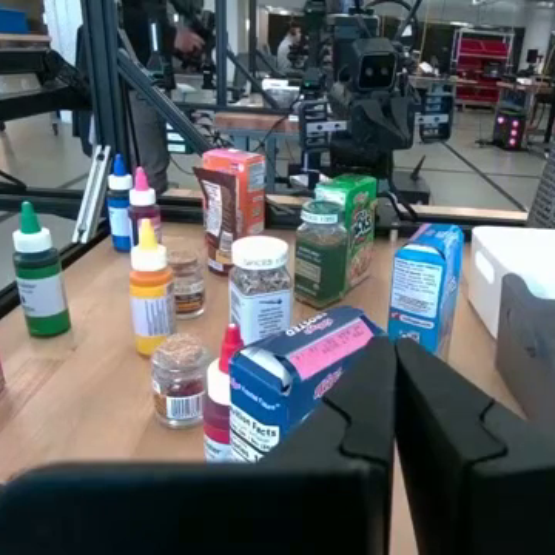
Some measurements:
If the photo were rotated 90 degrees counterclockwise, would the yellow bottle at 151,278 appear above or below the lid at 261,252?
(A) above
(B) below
B
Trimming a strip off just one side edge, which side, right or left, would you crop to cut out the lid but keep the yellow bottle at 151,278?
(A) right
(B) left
A
